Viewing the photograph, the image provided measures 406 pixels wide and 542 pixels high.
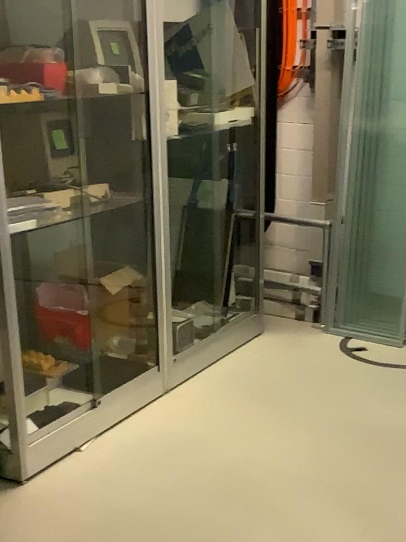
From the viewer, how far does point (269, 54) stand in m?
4.72

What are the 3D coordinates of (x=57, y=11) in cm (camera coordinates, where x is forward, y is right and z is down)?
(444, -67, -119)

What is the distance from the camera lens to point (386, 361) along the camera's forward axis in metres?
4.43

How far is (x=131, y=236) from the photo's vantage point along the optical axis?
4.04 m

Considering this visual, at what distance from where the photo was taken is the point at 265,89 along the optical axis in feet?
15.4

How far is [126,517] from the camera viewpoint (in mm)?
3049

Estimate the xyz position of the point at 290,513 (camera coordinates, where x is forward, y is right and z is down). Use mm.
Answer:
(3045, 296, 818)

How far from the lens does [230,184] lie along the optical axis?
15.4 feet

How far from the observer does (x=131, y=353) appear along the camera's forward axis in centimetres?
411

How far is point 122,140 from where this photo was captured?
407 centimetres

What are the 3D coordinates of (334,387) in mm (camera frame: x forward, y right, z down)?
(4131, 596, 529)

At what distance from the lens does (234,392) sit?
4.11 m
